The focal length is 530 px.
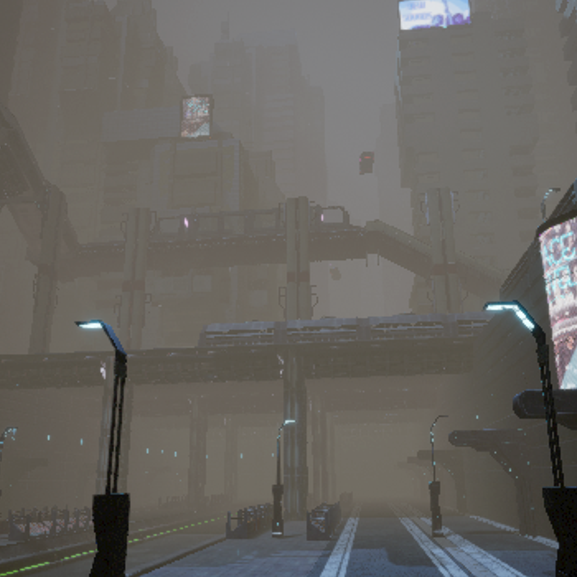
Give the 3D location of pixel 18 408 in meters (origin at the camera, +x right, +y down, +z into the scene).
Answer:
(-24.54, 11.15, 48.52)

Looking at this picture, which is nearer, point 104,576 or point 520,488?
point 104,576

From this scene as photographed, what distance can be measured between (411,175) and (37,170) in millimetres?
47923

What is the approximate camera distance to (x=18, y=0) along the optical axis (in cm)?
7355

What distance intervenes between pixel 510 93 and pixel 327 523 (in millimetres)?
67727

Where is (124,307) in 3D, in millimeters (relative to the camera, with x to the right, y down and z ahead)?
(-15991, 2138, 52749)

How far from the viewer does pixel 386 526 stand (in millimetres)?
29087

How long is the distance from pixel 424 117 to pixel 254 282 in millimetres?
31870

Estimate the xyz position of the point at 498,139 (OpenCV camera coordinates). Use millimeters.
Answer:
(27479, -19018, 69915)

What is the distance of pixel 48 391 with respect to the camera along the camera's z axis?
175 feet

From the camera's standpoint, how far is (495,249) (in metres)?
64.8

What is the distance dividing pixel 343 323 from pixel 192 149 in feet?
154

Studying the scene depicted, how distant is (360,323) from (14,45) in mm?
61135

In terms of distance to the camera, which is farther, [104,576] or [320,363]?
[320,363]

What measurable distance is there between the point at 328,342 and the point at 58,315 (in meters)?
57.5

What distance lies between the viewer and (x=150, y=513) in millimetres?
46749

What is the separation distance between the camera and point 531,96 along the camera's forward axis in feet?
234

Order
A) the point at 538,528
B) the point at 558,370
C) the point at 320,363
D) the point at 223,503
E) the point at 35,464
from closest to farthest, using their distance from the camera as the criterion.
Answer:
the point at 558,370 < the point at 538,528 < the point at 320,363 < the point at 35,464 < the point at 223,503

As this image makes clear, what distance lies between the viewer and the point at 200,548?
24.5 metres

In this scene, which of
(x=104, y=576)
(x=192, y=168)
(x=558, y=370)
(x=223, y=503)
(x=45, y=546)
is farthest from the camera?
(x=192, y=168)

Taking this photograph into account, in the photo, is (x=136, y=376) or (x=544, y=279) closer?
(x=544, y=279)

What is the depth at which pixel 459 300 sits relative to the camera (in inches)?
1893

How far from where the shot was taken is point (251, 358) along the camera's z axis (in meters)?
38.2
